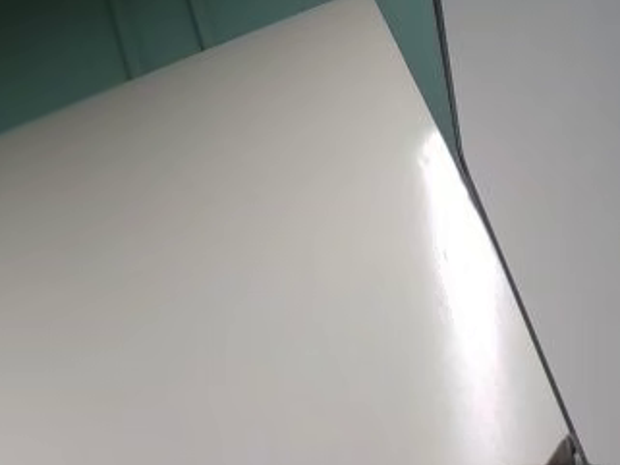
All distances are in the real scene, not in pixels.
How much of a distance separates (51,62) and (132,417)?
0.78 meters

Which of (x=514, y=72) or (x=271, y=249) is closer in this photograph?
(x=514, y=72)

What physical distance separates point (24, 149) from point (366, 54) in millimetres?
590

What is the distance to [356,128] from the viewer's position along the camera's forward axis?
1785 millimetres

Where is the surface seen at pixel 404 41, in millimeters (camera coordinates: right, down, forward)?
(153, -310, 1938)

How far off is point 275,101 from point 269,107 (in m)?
0.01

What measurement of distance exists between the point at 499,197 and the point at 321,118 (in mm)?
919

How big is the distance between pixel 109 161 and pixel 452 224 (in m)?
0.59

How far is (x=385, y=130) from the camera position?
177.0 centimetres

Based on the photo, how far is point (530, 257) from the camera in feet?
2.98

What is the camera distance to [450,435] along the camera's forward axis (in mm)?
1435

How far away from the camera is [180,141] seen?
186.5cm

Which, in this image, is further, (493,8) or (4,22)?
(4,22)

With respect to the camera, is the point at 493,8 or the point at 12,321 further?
the point at 12,321

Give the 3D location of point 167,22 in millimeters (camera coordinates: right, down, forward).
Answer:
(-249, -365, 2057)

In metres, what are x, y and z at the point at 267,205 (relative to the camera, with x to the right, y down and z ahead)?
(-0.063, -0.040, 1.737)

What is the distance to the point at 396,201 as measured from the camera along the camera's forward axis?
168.1 centimetres

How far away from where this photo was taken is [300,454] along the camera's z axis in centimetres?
147.1

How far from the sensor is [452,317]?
1.54 meters

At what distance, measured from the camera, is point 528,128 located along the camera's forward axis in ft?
2.79

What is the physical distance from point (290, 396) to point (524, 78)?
796 millimetres
